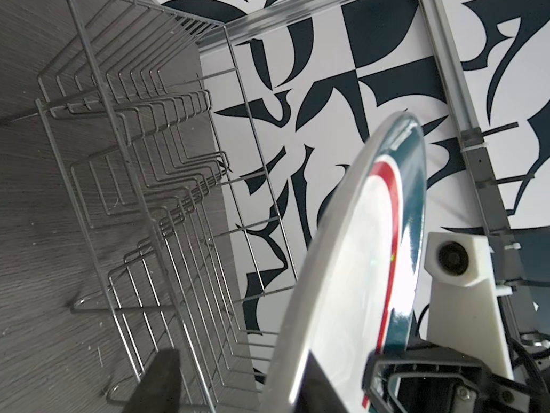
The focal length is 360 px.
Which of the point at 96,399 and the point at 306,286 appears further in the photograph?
the point at 96,399

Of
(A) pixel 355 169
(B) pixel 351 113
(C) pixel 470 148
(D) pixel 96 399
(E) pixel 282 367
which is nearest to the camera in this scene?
(E) pixel 282 367

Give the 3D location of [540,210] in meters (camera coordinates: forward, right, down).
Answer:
(0.645, 0.424, 0.000)

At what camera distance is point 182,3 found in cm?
61.7

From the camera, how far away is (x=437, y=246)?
0.27m

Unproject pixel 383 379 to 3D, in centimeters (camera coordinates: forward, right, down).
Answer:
(20.8, 5.5, 8.3)

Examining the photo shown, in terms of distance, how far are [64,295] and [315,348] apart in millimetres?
239

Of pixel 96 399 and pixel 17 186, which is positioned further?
pixel 96 399

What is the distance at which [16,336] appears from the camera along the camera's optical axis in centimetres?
23.6

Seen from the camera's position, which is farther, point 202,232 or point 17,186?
point 202,232

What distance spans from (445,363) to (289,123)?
55.9cm

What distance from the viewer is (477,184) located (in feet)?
2.10

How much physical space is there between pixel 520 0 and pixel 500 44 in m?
0.08

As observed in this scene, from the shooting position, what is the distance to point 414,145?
161mm

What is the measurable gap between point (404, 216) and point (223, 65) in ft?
2.17

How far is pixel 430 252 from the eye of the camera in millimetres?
271

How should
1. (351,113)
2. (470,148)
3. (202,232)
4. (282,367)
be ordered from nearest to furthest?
(282,367)
(202,232)
(470,148)
(351,113)

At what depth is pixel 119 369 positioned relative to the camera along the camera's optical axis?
33.4cm

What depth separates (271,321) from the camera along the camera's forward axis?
744mm

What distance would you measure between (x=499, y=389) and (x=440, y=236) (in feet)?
0.28

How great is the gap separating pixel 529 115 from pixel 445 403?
58.2 cm

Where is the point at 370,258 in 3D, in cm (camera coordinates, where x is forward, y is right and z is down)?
(17.2, 4.2, 2.1)

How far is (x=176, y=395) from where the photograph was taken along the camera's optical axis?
89 mm
